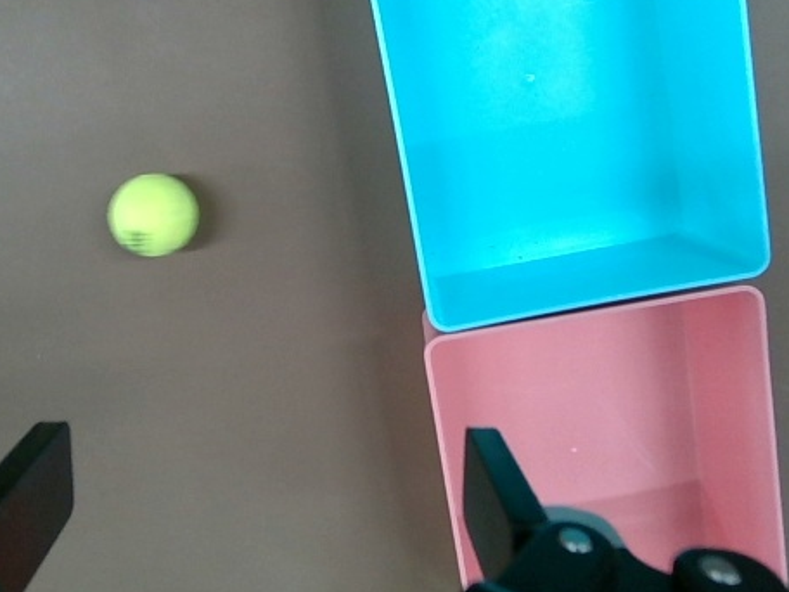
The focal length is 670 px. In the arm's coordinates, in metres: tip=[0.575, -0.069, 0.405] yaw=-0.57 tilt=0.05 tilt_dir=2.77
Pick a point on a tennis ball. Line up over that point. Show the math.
Tennis ball: pixel (153, 208)
Spot straight below the gripper: (324, 208)
Offset right in the image ~ -0.133 m
Offset up in the image ~ 0.007 m
Image right, in the arm's axes = (cos(yaw), sin(yaw)) = (cos(-0.57), sin(-0.57)) = (0.842, -0.540)
Image up, in the arm's axes = (-sin(yaw), cos(yaw)) = (0.540, 0.842)
Move = offset right * image right + offset up * image up = -0.133 * (0.842, -0.540) + 0.007 * (0.540, 0.842) = (-0.108, 0.078) m
Target = tip + move = (0.575, -0.069) + (-0.108, 0.078) = (0.467, 0.009) m
Length of the move = sqrt((-0.108)**2 + 0.078**2) = 0.133 m
Lined up before the move (within 0.02 m)? 0.133 >= 0.02, so no
